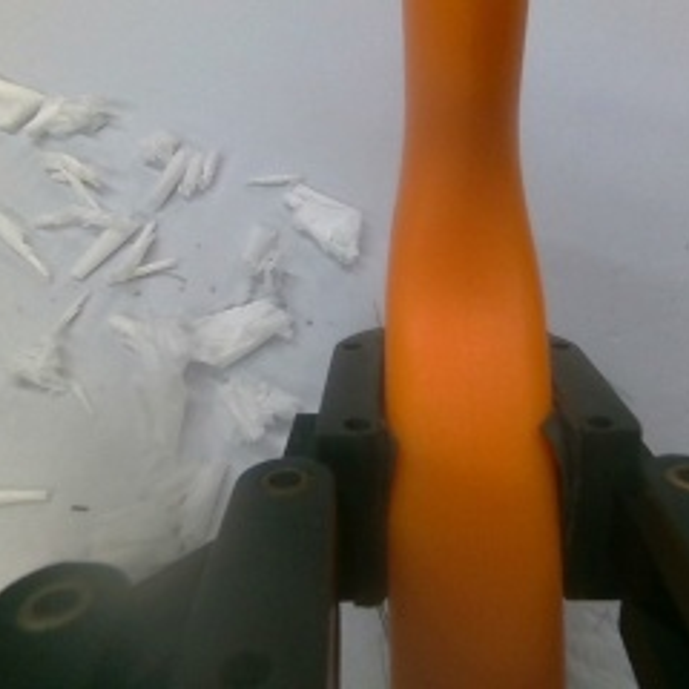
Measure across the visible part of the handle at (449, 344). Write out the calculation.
True size ≈ 2.3 cm
Edges: (384, 346), (545, 343)
Size in the image = √((545 − 384)² + (346 − 343)²) = 161 px
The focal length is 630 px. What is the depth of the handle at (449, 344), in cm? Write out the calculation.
Distance = focal length × true size ÷ size in the image = 630 × 2.3 ÷ 161 = 9.0 cm
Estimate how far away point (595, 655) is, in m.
0.140
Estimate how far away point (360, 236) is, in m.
0.200
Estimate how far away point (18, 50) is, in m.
0.258
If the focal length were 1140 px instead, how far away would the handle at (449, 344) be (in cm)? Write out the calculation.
Distance = focal length × true size ÷ size in the image = 1140 × 2.3 ÷ 161 = 16.3 cm
